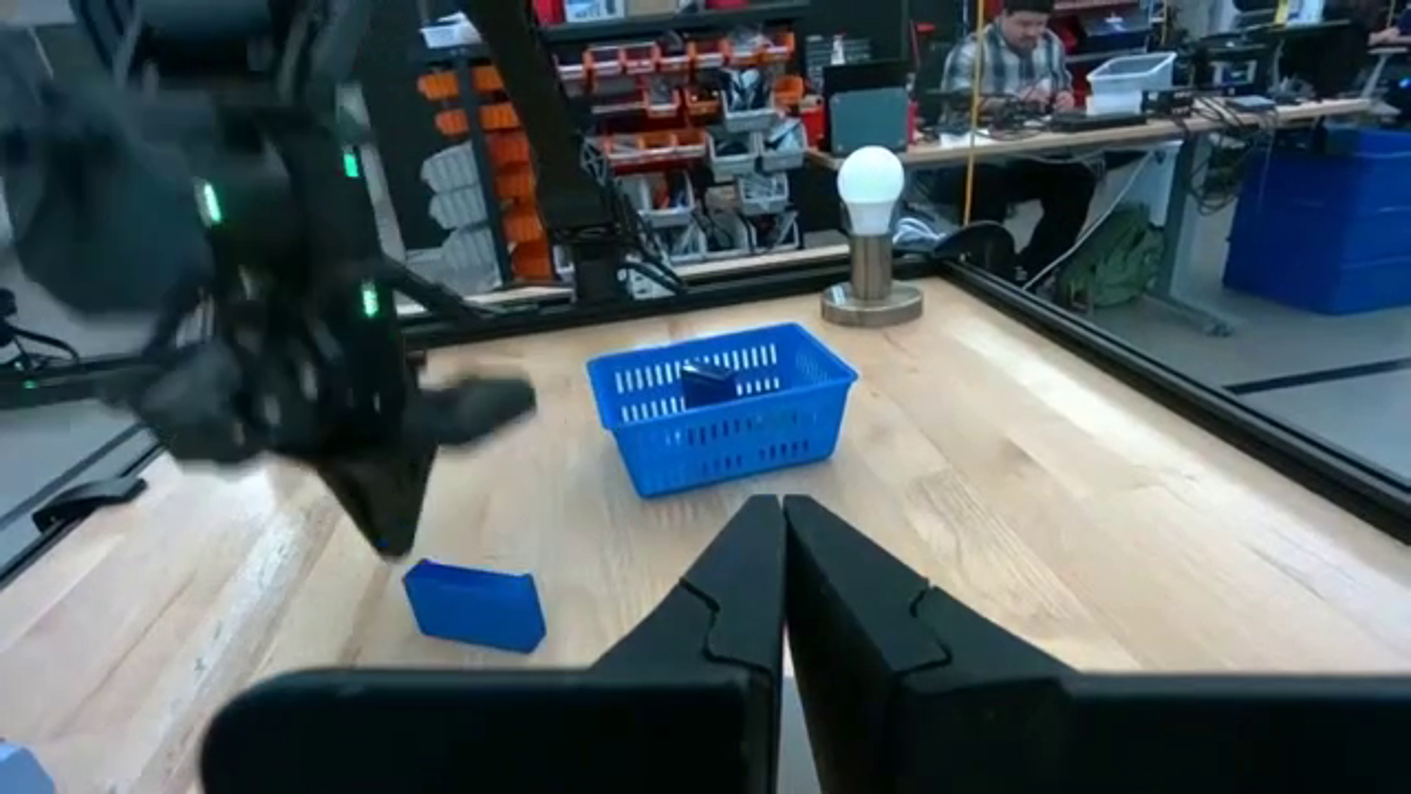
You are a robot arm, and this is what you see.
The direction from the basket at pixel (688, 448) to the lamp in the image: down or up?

Up

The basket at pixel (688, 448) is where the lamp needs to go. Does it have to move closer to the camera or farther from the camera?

Closer

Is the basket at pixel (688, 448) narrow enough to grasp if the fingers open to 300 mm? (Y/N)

Y

